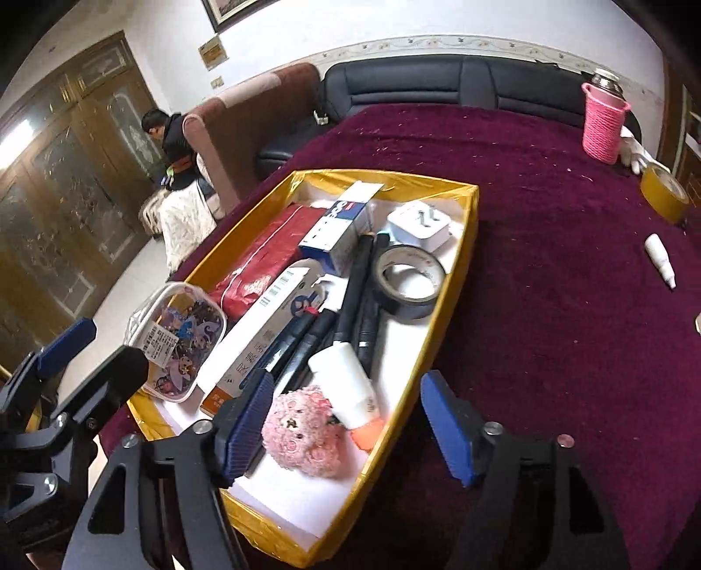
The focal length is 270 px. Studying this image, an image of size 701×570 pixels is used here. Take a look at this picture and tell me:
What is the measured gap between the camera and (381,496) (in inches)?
5.20

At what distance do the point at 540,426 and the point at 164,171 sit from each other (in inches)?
133.72

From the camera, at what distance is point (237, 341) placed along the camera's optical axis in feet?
0.614

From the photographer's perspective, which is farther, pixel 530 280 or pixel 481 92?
pixel 481 92

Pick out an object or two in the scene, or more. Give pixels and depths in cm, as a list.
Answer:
- fluffy pink pom-pom toy (306, 438): 13.7 cm
- orange cap (368, 435): 14.0 cm

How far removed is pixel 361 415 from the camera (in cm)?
14.1

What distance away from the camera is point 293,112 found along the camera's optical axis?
127.3cm

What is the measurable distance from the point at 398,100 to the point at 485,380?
147.2cm

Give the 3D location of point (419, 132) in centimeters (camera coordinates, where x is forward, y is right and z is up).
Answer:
(40.2, 13.2, 30.8)

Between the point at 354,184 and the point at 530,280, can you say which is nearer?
the point at 530,280

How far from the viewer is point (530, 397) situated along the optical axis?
14.1 centimetres

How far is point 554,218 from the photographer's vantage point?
0.723ft

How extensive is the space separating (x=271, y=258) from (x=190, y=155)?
1441mm

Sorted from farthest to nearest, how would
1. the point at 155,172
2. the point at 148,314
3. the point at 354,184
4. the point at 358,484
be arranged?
the point at 155,172 → the point at 354,184 → the point at 148,314 → the point at 358,484

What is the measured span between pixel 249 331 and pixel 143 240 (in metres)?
3.007

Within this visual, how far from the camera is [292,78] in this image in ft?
3.777

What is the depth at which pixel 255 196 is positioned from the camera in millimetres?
375

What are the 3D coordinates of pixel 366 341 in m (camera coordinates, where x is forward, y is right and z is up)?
(0.180, 0.014, -0.026)
